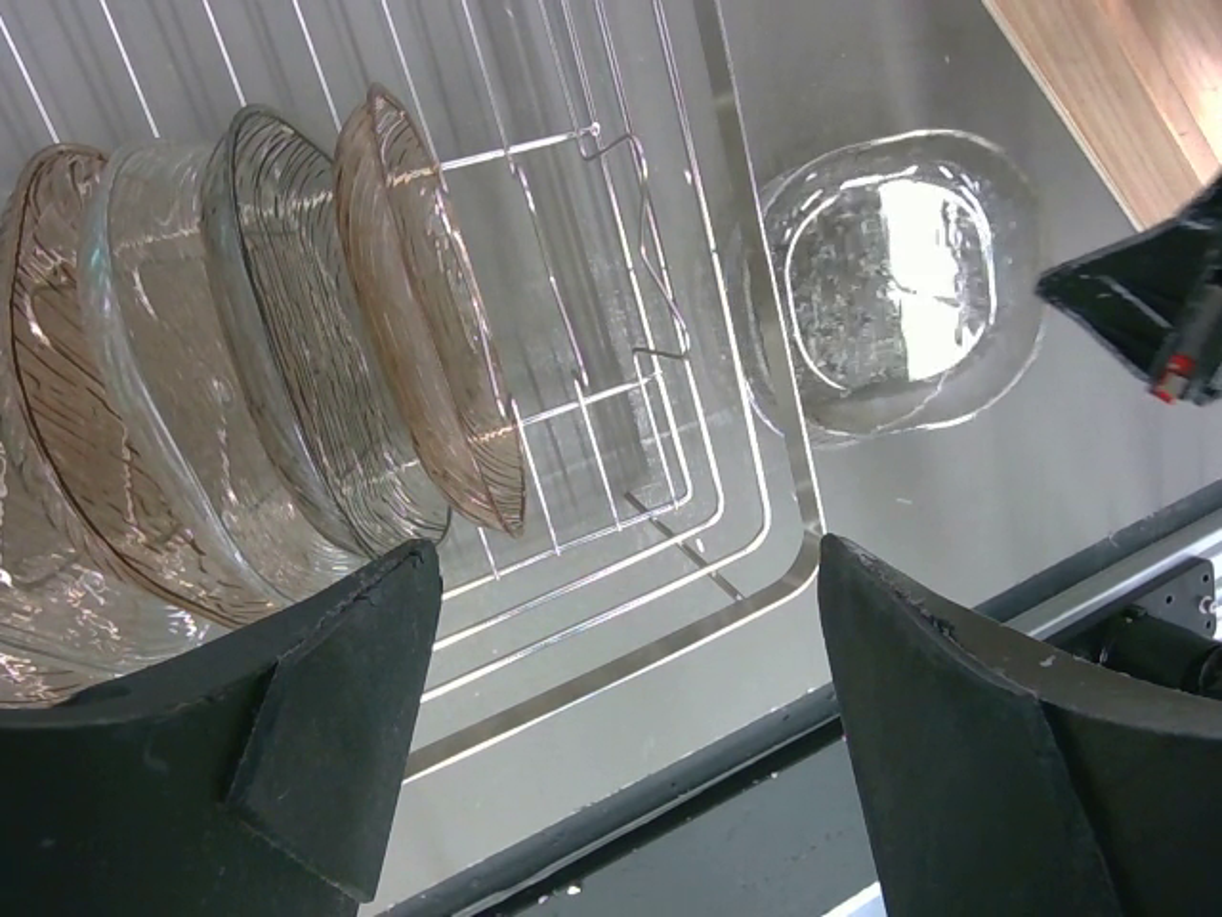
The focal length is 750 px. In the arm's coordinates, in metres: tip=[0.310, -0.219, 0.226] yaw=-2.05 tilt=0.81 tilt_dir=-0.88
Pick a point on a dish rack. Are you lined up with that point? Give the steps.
Dish rack: at (596, 167)
Spot straight below the gripper: (457, 441)
Offset right in the image ≈ 0.066 m
Offset up in the image ≈ 0.124 m
Image right, in the arm's axes = (cos(yaw), sin(yaw)) = (cos(-2.05), sin(-2.05)) = (-0.461, -0.887)
Image up, in the arm's axes = (-sin(yaw), cos(yaw)) = (0.887, -0.461)
Move = offset right × image right + offset up × image up = 0.066 × (-0.461, -0.887) + 0.124 × (0.887, -0.461) = (0.080, -0.116) m
Target = tip + move = (0.310, -0.219) + (0.080, -0.116) = (0.390, -0.335) m
Length of the move = √(0.080² + (-0.116)²) = 0.141 m
Lined up (within 0.02 m)? 0.141 ≥ 0.02, so no
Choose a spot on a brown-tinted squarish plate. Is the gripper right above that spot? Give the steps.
Brown-tinted squarish plate: at (417, 295)
Spot straight below the gripper: (457, 441)
Offset right in the image ≈ -0.032 m
Offset up in the image ≈ 0.055 m
Image right, in the arm's axes = (cos(yaw), sin(yaw)) = (cos(-2.05), sin(-2.05)) = (-0.461, -0.887)
Image up, in the arm's axes = (-sin(yaw), cos(yaw)) = (0.887, -0.461)
Move = offset right × image right + offset up × image up = -0.032 × (-0.461, -0.887) + 0.055 × (0.887, -0.461) = (0.064, 0.003) m
Target = tip + move = (0.310, -0.219) + (0.064, 0.003) = (0.374, -0.216) m
Length of the move = √(0.064² + 0.003²) = 0.064 m
Lined up (within 0.02 m)? 0.064 ≥ 0.02, so no
